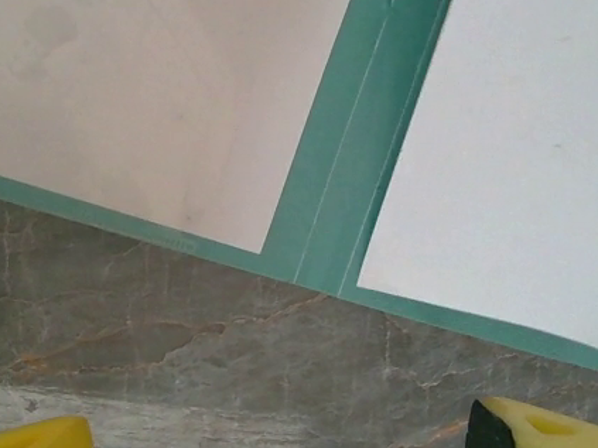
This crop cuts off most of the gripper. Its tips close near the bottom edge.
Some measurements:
[request] Estimate the distance between the fingertips and the white sheet located at x=559, y=197. Answer in centimeters. Round it.
[reply] 23 cm
